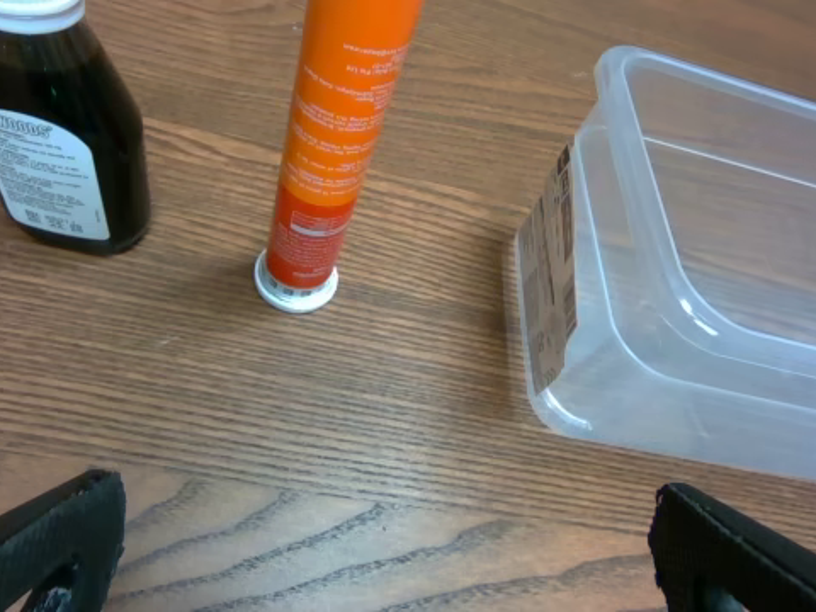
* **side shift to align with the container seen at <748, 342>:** right: 96 mm
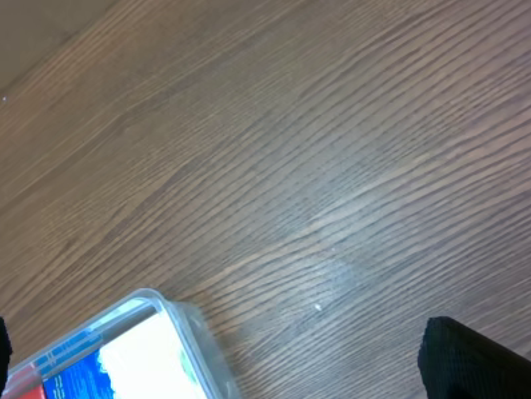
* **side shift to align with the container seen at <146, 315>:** left: 59 mm
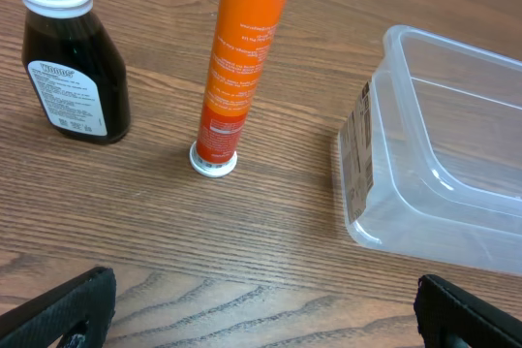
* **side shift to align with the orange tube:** left: 6 mm
